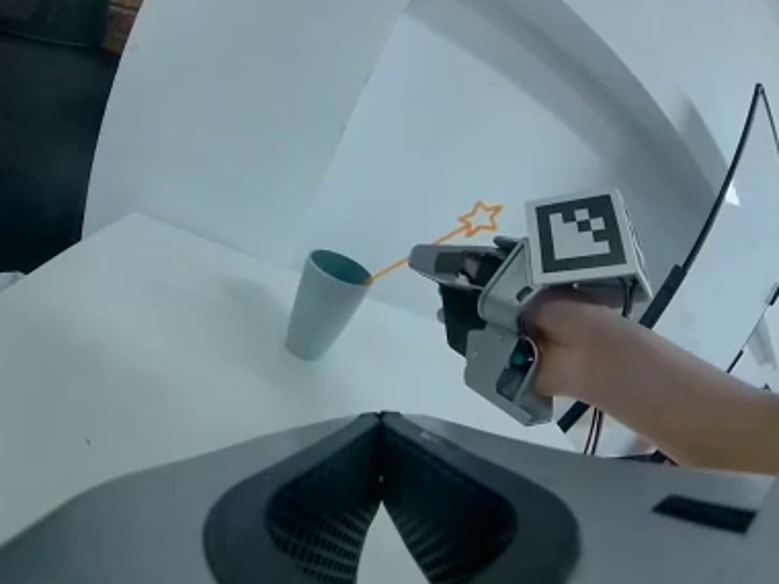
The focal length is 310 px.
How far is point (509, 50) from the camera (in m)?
0.607
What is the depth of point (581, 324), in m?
0.174
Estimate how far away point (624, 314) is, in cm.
17.4
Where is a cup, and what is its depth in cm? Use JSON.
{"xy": [335, 283], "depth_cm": 31.7}
